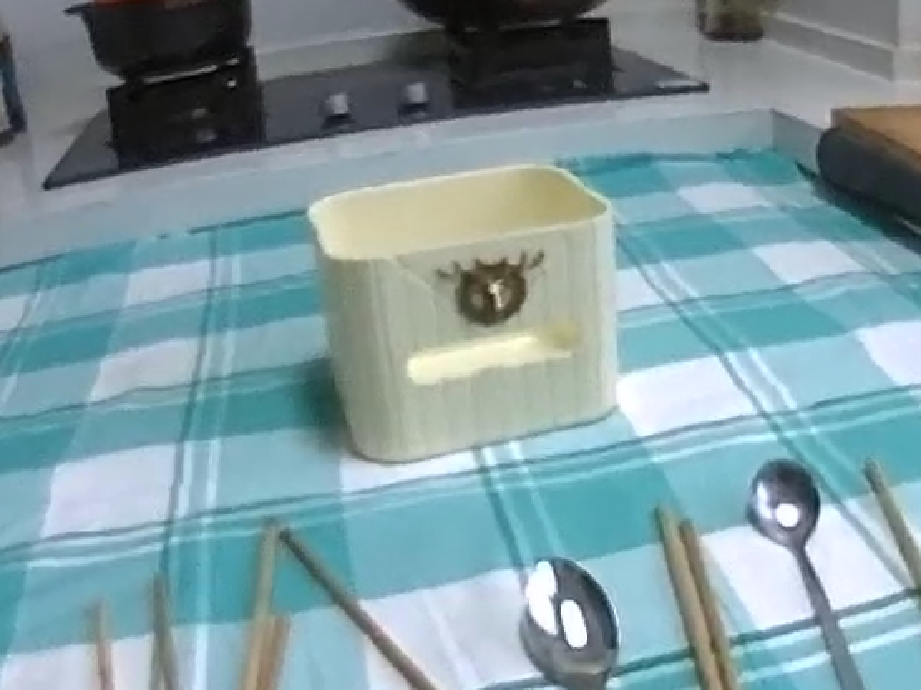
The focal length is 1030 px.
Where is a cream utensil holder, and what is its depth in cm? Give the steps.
Position in the image: (463, 294)
Opposite edges: (328, 333), (615, 289)
Size in pixels = √((615 − 328)² + (333 − 289)²) = 290 px
Physical size ≈ 15.8 cm
Depth = focal length × physical size / size in pixels = 1030 × 15.8 / 290 = 56.1 cm
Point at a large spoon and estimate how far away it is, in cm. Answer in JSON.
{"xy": [565, 607], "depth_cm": 42.3}
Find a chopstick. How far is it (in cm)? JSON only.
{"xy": [297, 548], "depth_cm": 51.0}
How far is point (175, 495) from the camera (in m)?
0.565
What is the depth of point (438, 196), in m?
0.629
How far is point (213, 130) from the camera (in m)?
1.115
